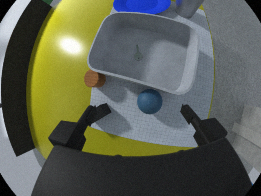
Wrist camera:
**What is the depth value of the plate at [141, 5]?**
Around 0.207 m.

**which one closer to camera, the ball at [149, 101] or the bin at [157, 47]?**
The closer one is the ball.

**Judging by depth only, is the spot at pixel [116, 152] nearer to the viewer than the cylinder at [94, 79]?**
no

**In this picture, how far from the camera is the block at [102, 112]?**
Roughly 0.219 m from the viewpoint.

**camera to the key at [138, 54] distance pls**
The depth is 0.223 m.

**Nearer to camera: the spot at pixel [197, 54], or the spot at pixel [177, 101]?**
The spot at pixel [197, 54], I think.

**Would you say the spot at pixel [104, 167] is behind the spot at pixel [166, 73], depth-wise, from the camera's view?**
no

**what is distance of the spot at pixel [137, 4] to the camera**
It's 0.209 m away.

